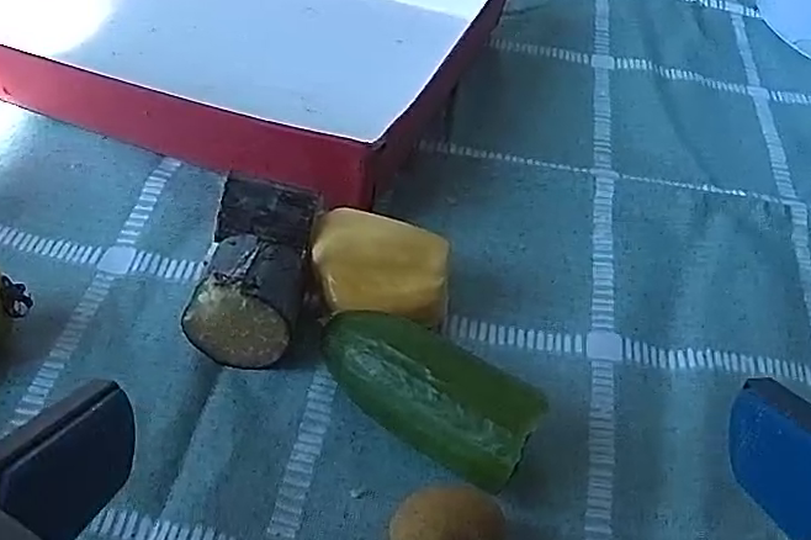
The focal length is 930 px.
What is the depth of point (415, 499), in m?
0.239
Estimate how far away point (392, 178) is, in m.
0.376
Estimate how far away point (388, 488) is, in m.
0.263
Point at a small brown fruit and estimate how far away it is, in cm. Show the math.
Position in the image: (446, 528)
Edges: (388, 533), (508, 533)
Size in the image = 508 - 388 = 120 px
Actual size ≈ 3.2 cm
Depth = focal length * actual size / size in the image = 930 * 3.2 / 120 = 24.8 cm
